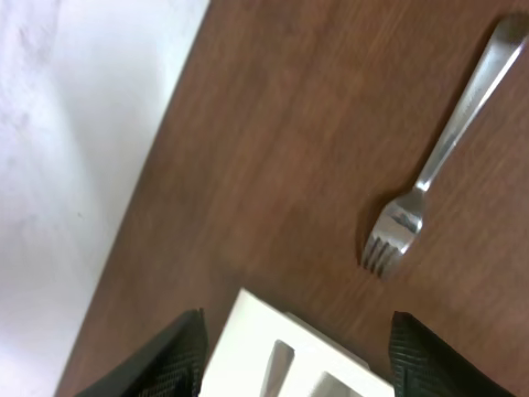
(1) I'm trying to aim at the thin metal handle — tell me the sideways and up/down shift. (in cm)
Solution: right 12.9 cm, up 7.5 cm
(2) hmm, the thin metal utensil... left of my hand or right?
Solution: right
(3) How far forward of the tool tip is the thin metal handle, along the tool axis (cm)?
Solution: ~16.1 cm
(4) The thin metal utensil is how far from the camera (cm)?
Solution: ~24.8 cm
